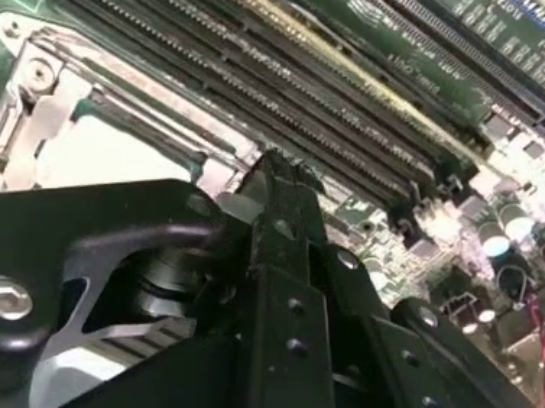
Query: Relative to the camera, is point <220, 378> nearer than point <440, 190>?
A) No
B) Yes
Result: B)
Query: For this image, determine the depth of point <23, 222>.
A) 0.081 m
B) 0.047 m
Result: A)
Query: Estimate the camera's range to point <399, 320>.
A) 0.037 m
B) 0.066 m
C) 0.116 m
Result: C)
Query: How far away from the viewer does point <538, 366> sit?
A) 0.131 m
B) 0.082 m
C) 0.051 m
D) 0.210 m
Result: D)
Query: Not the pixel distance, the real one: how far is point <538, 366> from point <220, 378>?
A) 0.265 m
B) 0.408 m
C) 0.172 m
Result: C)
